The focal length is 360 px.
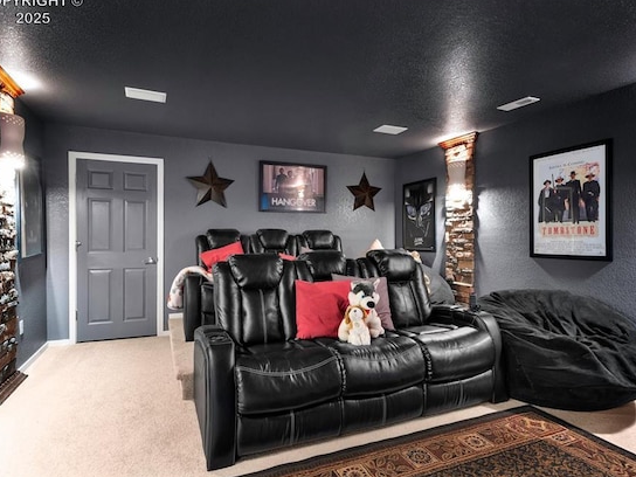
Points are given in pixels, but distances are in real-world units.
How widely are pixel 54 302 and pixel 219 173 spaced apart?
2422 millimetres

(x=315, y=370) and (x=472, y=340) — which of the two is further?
(x=472, y=340)

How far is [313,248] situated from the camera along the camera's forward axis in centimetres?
490

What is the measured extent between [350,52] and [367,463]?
98.6 inches

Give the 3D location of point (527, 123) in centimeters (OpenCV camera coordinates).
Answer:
(221, -122, 388)

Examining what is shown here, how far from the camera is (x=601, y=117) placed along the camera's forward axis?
3.23 m

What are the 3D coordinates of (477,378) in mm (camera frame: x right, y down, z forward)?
(1115, 978, 2574)

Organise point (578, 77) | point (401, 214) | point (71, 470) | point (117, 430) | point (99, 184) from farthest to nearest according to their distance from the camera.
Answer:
point (401, 214) → point (99, 184) → point (578, 77) → point (117, 430) → point (71, 470)

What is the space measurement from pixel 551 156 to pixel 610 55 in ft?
4.04

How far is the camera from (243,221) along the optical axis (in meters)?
4.97

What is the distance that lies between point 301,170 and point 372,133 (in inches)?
50.2

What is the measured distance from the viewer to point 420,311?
307 cm

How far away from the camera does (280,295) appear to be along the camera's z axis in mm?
2649

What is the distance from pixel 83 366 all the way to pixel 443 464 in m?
3.20

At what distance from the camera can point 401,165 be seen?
5.91 meters

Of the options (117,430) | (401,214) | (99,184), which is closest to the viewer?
(117,430)

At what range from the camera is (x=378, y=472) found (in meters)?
1.89

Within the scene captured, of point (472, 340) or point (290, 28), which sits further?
point (472, 340)

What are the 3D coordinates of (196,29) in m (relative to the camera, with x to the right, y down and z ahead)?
(-0.72, -1.24, 2.14)

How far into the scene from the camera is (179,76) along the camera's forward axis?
9.14ft

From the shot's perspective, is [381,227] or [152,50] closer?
[152,50]

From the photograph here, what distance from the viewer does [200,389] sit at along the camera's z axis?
212 centimetres

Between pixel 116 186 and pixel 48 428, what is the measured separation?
280 centimetres
